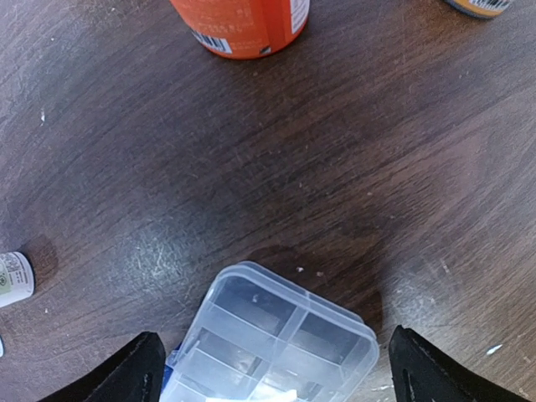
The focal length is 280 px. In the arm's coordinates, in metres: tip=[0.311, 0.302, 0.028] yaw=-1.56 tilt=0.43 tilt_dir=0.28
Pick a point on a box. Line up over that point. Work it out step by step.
Box: at (276, 336)
Going straight down, the gripper lands at: (281, 330)
Offset right in the image ≈ -0.002 m
Offset up in the image ≈ -0.002 m
Image right, in the arm's axes = (cos(yaw), sin(yaw)) = (cos(-1.56), sin(-1.56)) = (0.011, -1.000)
Image up, in the arm's axes = (-sin(yaw), cos(yaw)) = (1.000, 0.011)
Move = offset right · image right + offset up · image up = -0.002 · (0.011, -1.000) + (-0.002) · (1.000, 0.011) = (-0.002, 0.002) m
Goal = tip + move = (0.311, 0.302) + (-0.002, 0.002) = (0.309, 0.304) m
Length of the move = √((-0.002)² + 0.002²) = 0.003 m
Lined up before the move (within 0.02 m)? 0.003 < 0.02, so yes
